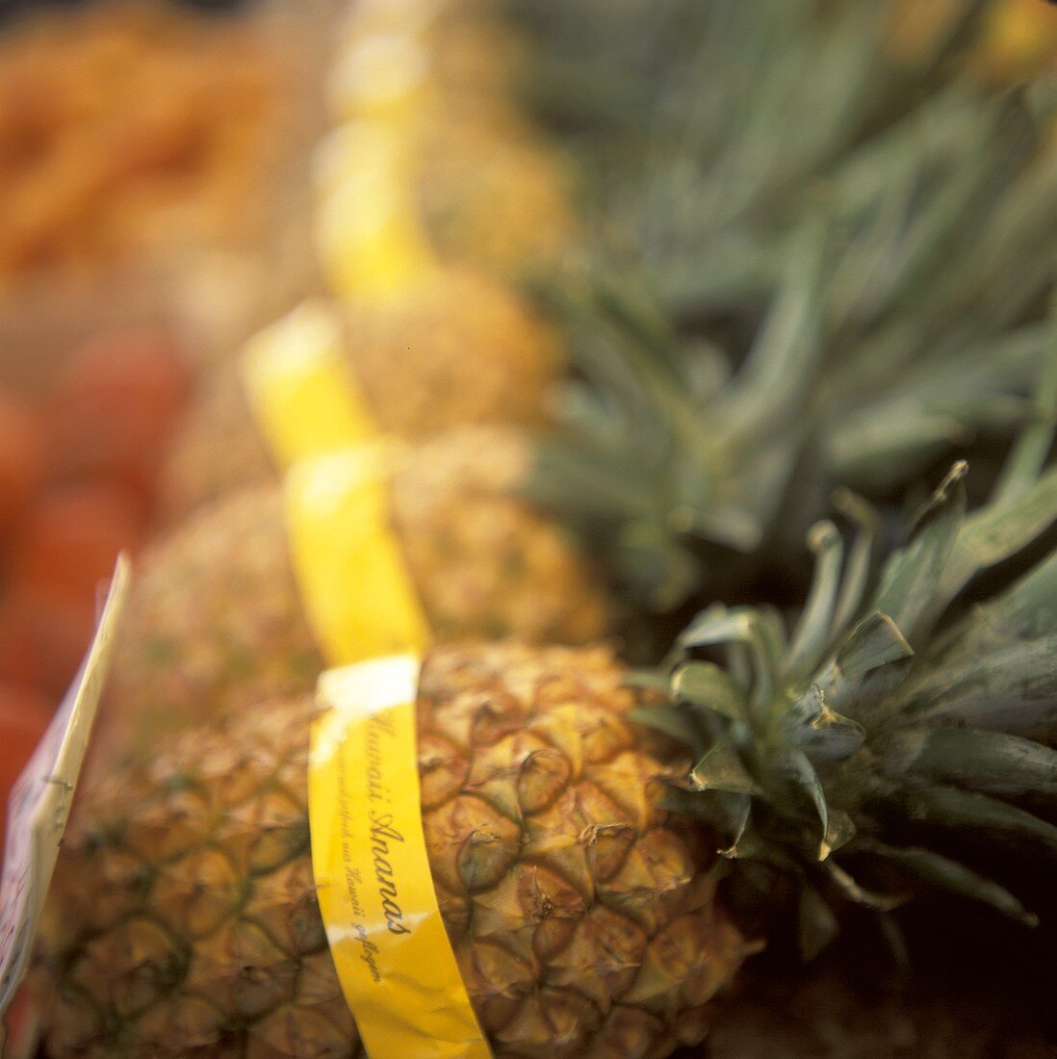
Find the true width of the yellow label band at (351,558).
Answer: About 3.3 cm.
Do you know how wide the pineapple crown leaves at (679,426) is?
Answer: Approximately 13.1 cm.
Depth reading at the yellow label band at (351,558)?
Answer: The depth is 44.7 cm.
